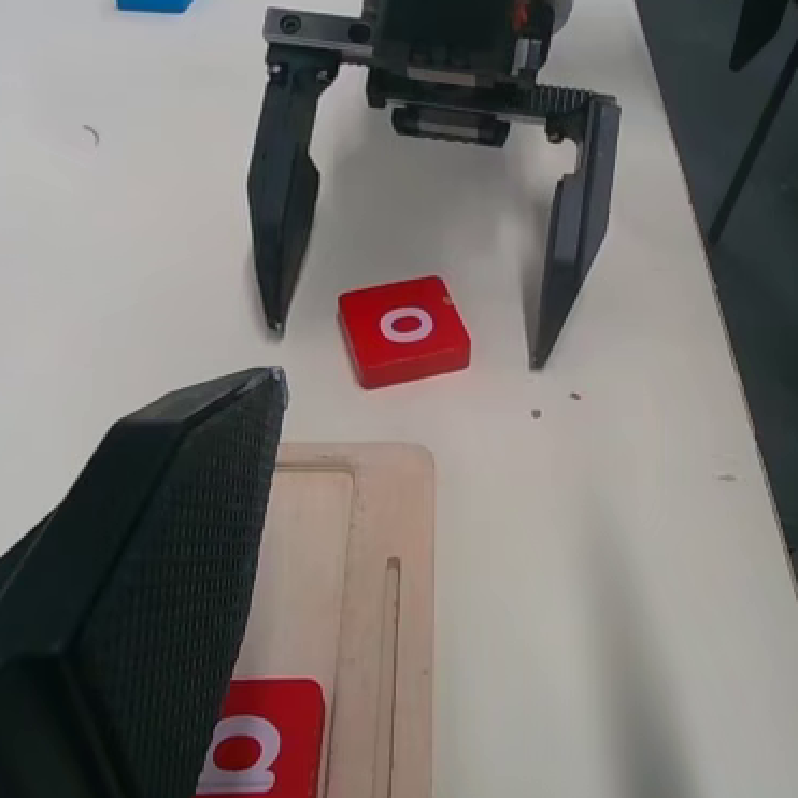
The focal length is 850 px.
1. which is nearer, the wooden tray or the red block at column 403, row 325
the wooden tray
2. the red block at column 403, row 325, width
roughly 30 millimeters
